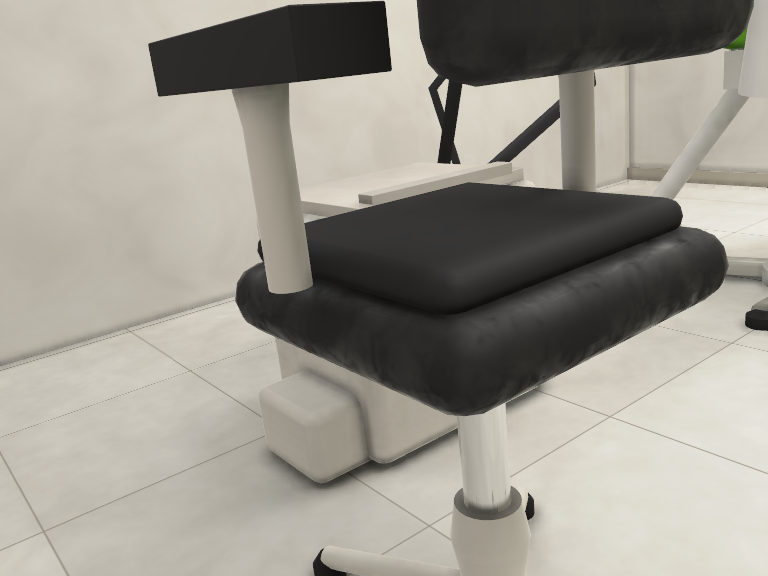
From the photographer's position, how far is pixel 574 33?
1.970 feet

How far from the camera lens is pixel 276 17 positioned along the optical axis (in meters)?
0.586

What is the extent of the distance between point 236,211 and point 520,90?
187.2cm

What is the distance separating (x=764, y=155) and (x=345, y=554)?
3800mm

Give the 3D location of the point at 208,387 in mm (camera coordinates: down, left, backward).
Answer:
(310, 546, -2205)

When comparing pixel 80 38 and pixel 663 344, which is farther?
pixel 80 38

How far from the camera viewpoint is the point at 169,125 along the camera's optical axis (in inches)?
111.15

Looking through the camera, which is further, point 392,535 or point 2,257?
point 2,257

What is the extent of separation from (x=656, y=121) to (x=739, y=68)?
237.7cm

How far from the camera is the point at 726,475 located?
4.852ft

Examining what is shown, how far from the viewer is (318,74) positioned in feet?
1.953

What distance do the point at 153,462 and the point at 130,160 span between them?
4.599ft

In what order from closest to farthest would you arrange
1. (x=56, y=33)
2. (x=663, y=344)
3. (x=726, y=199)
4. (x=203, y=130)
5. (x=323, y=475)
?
(x=323, y=475) → (x=663, y=344) → (x=56, y=33) → (x=203, y=130) → (x=726, y=199)

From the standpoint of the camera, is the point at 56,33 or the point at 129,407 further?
the point at 56,33

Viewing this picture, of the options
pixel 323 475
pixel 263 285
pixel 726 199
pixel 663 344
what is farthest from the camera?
pixel 726 199

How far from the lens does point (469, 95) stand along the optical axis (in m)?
3.779

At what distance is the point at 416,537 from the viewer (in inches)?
54.89

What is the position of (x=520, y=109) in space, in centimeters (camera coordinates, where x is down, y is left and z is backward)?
(-101.7, -77.8, -403.6)

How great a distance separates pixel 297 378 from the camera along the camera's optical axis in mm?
1749

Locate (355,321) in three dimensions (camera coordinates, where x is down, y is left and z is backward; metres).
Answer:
(0.036, 0.030, -0.753)

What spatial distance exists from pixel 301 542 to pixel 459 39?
44.84 inches

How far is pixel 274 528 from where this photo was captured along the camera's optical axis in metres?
1.472

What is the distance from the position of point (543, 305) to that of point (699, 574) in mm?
794
